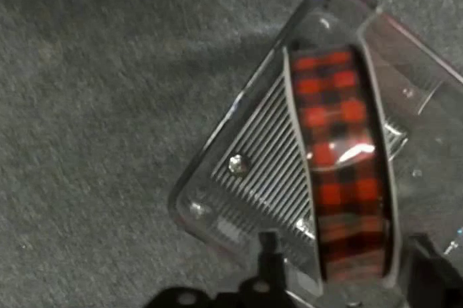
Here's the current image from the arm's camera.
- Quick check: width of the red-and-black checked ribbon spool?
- roughly 24 millimetres
